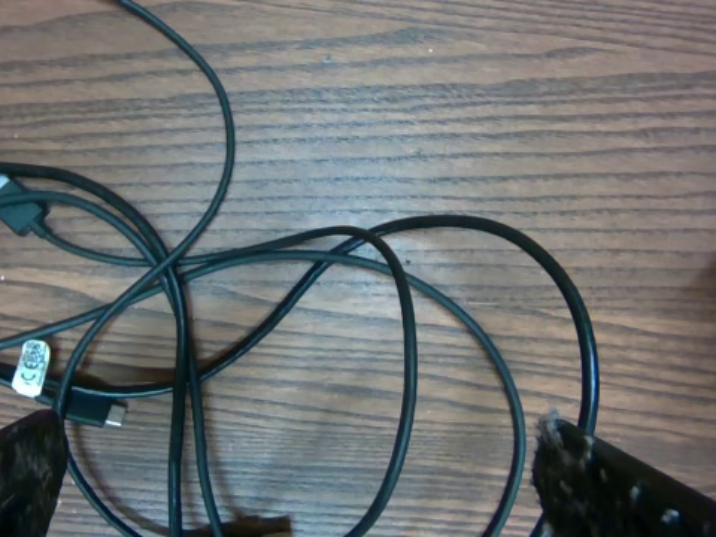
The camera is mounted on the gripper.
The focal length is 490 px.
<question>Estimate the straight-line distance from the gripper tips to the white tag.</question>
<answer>13.8 cm</answer>
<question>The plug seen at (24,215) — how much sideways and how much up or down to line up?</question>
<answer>left: 11.2 cm, up: 0.7 cm</answer>
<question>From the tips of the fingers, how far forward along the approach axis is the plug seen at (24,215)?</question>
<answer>11.1 cm</answer>
